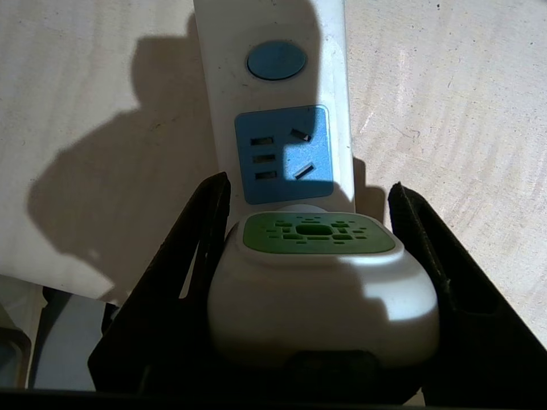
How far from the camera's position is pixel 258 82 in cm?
11.9

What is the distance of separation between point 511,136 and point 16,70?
0.193 m

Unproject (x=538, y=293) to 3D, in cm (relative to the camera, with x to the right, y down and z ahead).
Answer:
(12.8, 4.3, 17.4)

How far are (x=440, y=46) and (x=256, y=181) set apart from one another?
3.42 inches

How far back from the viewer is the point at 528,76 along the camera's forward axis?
5.19 inches

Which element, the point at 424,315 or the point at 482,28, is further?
the point at 482,28

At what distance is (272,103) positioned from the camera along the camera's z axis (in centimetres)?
12.0

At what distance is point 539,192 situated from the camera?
0.480 ft

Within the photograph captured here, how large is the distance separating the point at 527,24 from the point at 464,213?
73 mm

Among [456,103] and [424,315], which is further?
[456,103]

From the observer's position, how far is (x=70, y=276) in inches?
6.64

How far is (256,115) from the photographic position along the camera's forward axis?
120 millimetres

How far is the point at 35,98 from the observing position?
14.7 cm

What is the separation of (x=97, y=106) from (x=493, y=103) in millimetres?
155

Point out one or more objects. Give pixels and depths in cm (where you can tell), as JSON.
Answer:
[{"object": "light-blue socket panel", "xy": [283, 153], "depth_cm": 12.1}, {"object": "power strip", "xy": [276, 102], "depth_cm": 12.0}, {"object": "blue button", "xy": [276, 59]}]

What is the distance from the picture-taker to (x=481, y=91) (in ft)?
0.444

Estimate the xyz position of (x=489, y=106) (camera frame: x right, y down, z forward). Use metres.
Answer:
(0.081, -0.037, 0.135)

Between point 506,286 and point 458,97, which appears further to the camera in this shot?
point 506,286
